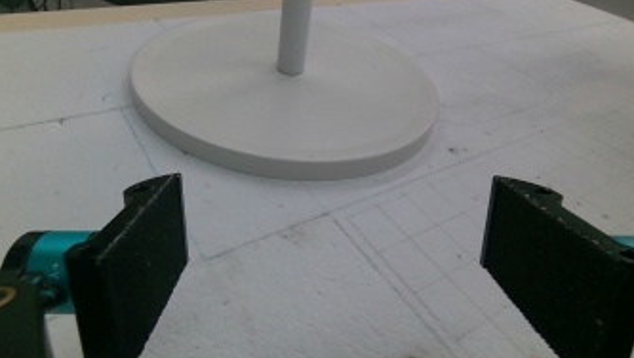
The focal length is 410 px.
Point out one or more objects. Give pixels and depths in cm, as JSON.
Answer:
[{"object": "white table", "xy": [6, 122], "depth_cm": 22.0}]

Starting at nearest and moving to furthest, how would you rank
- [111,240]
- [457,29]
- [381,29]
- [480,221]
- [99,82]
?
1. [111,240]
2. [480,221]
3. [99,82]
4. [381,29]
5. [457,29]

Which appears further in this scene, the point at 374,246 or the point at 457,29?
the point at 457,29

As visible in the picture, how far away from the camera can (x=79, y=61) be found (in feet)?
0.932

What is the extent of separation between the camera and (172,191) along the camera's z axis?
9.5 cm

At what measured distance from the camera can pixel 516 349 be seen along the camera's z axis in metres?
0.164

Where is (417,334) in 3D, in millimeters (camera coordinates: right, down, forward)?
(39, 60, 162)

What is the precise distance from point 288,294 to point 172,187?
0.086m

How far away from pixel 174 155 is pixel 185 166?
0.012 m

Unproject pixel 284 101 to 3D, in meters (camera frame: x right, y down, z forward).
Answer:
(-0.021, -0.049, 0.261)

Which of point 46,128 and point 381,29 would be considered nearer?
point 46,128

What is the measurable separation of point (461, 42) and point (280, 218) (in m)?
0.325

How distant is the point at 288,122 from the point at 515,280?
169 millimetres

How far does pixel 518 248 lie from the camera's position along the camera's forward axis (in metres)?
0.095

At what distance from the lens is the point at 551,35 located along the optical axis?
1.622ft

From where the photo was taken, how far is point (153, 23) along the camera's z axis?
14.03 inches

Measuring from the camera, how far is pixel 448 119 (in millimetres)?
300

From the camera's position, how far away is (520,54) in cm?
42.8
